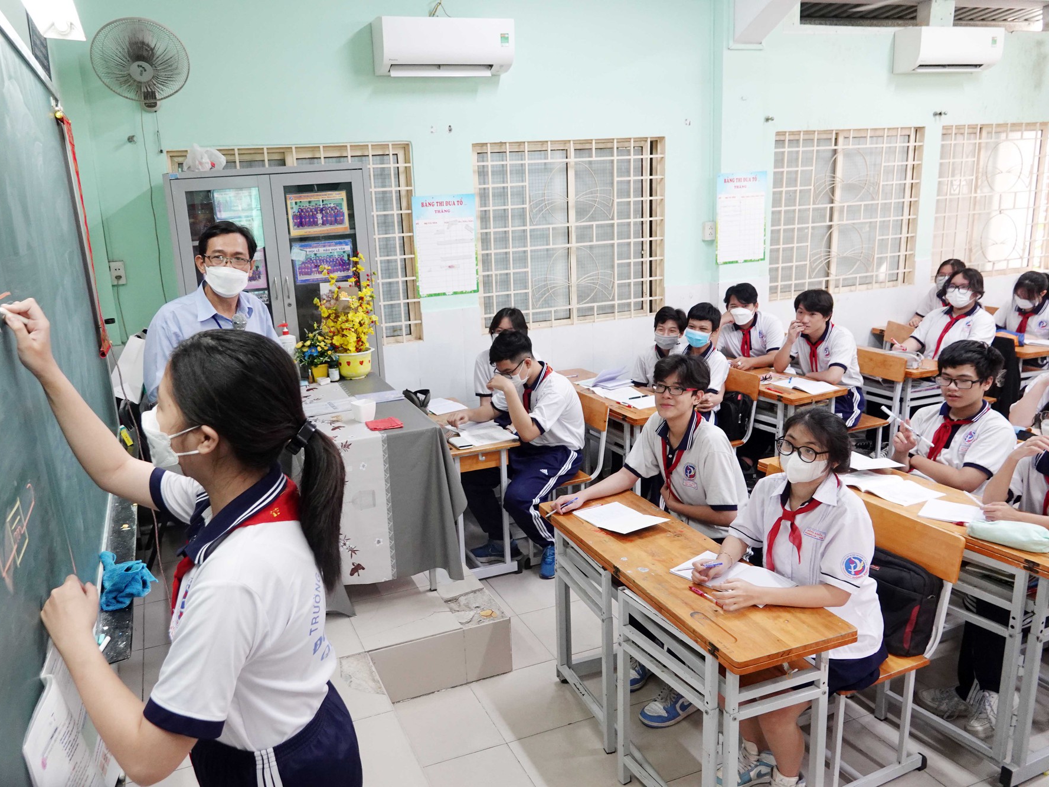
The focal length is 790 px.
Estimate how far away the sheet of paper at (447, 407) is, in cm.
468.4
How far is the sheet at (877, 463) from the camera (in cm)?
337.8
